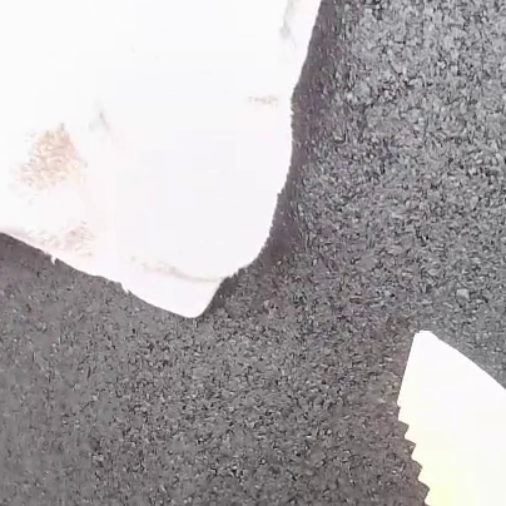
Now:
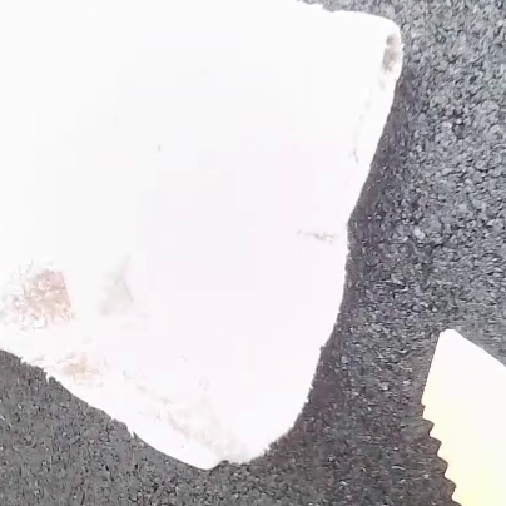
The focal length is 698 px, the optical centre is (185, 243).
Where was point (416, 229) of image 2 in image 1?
[349, 94]
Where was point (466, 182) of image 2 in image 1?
[388, 53]
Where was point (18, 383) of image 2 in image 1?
[28, 277]
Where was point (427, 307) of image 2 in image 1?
[365, 155]
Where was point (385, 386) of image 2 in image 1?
[337, 226]
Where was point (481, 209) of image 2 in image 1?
[402, 73]
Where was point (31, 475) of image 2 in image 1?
[43, 359]
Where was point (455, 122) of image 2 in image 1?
[374, 7]
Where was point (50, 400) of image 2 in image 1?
[57, 286]
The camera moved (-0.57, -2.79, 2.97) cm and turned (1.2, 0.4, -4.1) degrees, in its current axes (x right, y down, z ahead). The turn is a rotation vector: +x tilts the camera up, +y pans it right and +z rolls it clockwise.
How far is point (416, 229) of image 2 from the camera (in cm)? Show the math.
Same point in image 1: (349, 94)
Lens distortion: too large to triangulate
Depth by eye ≈ 13.8 cm
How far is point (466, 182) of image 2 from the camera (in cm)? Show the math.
Same point in image 1: (388, 53)
Lens distortion: too large to triangulate
Depth by eye ≈ 13.3 cm
